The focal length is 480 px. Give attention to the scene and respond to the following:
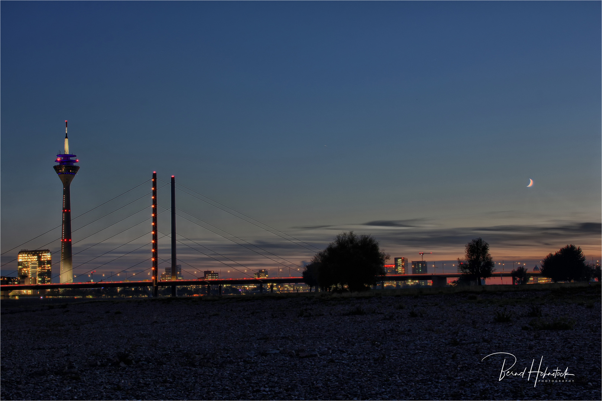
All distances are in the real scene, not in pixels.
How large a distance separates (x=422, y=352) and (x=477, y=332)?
381 centimetres

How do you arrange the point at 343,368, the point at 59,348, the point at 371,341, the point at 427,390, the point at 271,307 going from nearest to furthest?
the point at 427,390, the point at 343,368, the point at 371,341, the point at 59,348, the point at 271,307

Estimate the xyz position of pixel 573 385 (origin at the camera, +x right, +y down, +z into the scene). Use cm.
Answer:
(584, 396, 1032)

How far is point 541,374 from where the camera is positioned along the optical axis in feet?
36.8

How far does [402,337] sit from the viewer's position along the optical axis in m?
17.2

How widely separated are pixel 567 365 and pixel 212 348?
1151 centimetres

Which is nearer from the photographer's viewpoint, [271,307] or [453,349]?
[453,349]

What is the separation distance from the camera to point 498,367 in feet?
39.6

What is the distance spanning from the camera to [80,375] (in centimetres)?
1399

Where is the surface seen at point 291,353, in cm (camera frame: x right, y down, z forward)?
(-29, 489, 1543)

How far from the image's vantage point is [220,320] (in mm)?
29594

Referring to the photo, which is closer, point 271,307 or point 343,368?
point 343,368

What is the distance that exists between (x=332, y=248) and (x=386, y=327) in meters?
37.5

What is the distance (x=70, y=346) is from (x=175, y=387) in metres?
11.1

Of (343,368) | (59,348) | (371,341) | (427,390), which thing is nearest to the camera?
(427,390)

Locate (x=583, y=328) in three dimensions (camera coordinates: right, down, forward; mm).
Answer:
(9775, 4409, 16656)

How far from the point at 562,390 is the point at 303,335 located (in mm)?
11091

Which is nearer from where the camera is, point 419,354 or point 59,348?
point 419,354

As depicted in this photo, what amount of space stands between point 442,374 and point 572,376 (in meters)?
2.83

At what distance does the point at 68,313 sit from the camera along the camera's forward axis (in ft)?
166

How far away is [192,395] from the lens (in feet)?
37.9

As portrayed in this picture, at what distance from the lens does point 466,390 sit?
1046 centimetres

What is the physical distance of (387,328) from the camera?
19.6 m
